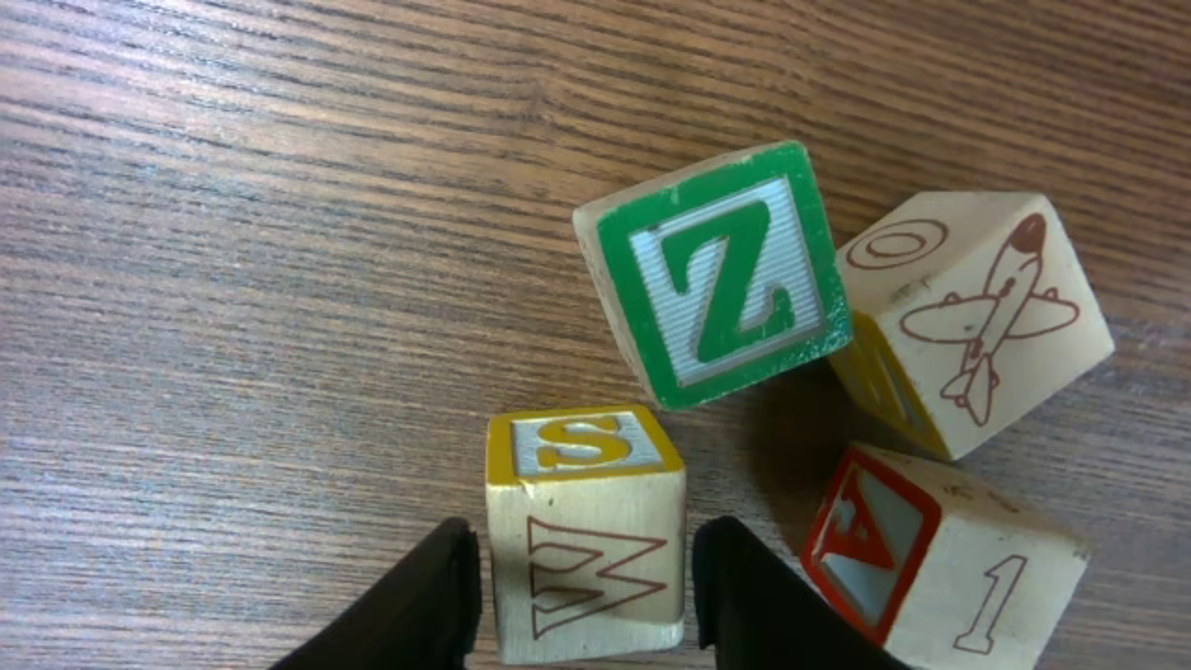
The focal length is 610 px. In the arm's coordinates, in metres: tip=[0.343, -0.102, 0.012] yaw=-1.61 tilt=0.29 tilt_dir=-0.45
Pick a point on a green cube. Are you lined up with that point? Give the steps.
Green cube: at (709, 252)
Spot straight below the gripper: (589, 550)
Offset right in the image ≈ 0.015 m
Offset up in the image ≈ 0.047 m
Image right, in the arm's axes = (cos(yaw), sin(yaw)) = (cos(-1.61), sin(-1.61)) = (-0.039, -0.999)
Image up, in the arm's axes = (-sin(yaw), cos(yaw)) = (0.999, -0.039)
Move = offset right × image right + offset up × image up = 0.015 × (-0.039, -0.999) + 0.047 × (0.999, -0.039) = (0.046, -0.017) m
Target = tip + move = (0.343, -0.102) + (0.046, -0.017) = (0.389, -0.119) m
Length of the move = √(0.046² + (-0.017)²) = 0.049 m
Lined up (within 0.02 m)? 0.049 ≥ 0.02, so no
